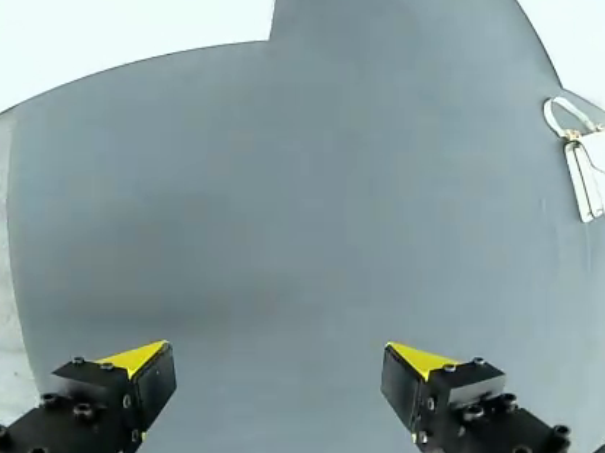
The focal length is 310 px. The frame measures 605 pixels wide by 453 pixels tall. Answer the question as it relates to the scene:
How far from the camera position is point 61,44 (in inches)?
6.88

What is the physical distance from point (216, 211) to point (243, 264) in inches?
2.11

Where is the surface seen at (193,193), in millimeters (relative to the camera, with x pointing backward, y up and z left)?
(-265, 30, 98)

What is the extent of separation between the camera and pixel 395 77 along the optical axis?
0.318m

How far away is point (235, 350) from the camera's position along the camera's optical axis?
256 millimetres

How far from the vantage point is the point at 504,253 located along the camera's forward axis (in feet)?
1.048

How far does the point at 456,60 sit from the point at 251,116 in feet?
0.984

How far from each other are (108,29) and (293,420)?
0.405 m

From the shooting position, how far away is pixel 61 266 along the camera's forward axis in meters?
0.233

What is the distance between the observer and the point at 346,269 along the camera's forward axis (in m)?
0.282

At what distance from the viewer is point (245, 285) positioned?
26.4 centimetres

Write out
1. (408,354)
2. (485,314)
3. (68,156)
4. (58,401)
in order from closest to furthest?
(58,401) → (408,354) → (68,156) → (485,314)

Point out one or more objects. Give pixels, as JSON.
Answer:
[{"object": "bag", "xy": [598, 167]}]

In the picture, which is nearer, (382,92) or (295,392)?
(295,392)

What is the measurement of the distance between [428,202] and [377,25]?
236 millimetres

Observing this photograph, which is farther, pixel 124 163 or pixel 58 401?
pixel 124 163

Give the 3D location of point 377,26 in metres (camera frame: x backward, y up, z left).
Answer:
(-0.326, 0.256, -0.102)

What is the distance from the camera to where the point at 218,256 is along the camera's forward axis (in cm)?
26.3
